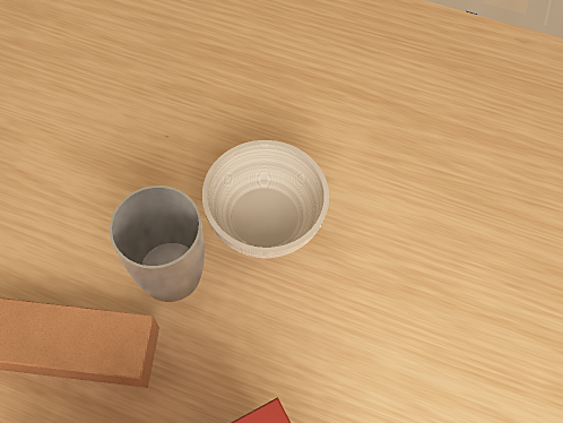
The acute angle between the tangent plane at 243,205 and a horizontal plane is 1 degree.
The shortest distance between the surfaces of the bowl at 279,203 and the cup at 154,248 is 8 mm.
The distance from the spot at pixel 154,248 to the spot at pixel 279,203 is 92 mm.
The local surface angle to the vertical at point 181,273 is 1 degree.
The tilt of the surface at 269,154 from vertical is 12 degrees.
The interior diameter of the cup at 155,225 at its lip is 48 mm.
